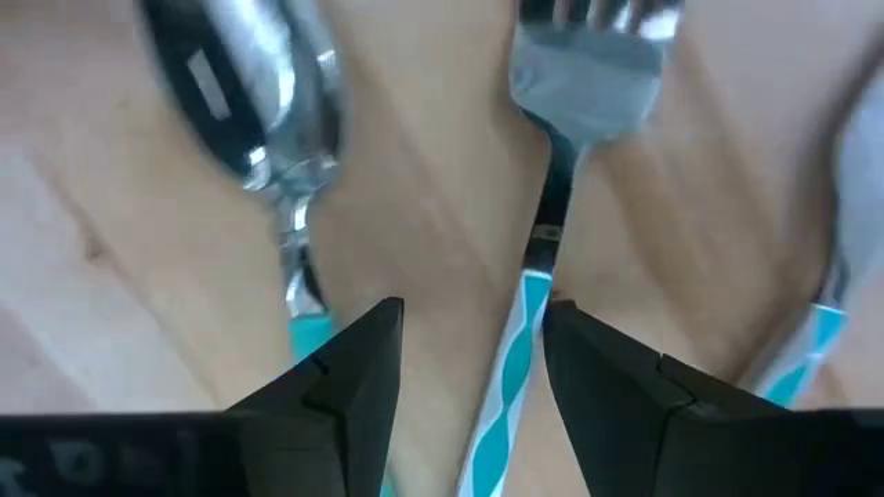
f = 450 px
> Laying a cloth over one half of the frame, left or right, which half leaves the spoon at pixel (242, 83) uncovered?
right
> Suppose the picture is mirrored left-to-right. Is the fork at pixel (580, 69) then to the left or right of the spoon at pixel (242, 83)?
left
